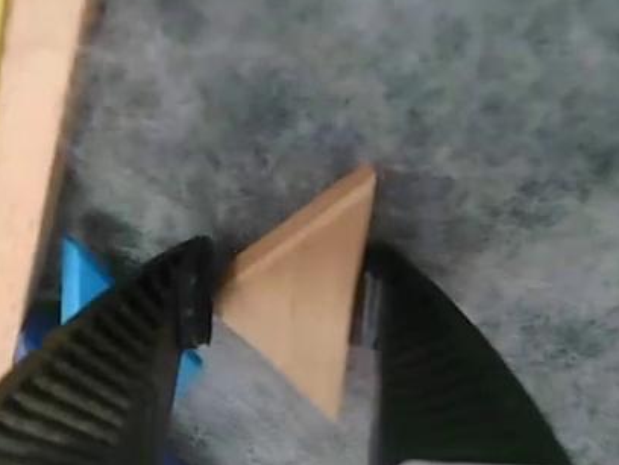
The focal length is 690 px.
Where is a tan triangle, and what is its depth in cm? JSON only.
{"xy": [285, 298], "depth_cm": 11.5}
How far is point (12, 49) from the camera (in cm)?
9.4
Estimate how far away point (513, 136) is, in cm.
10.7
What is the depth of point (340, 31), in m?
0.101
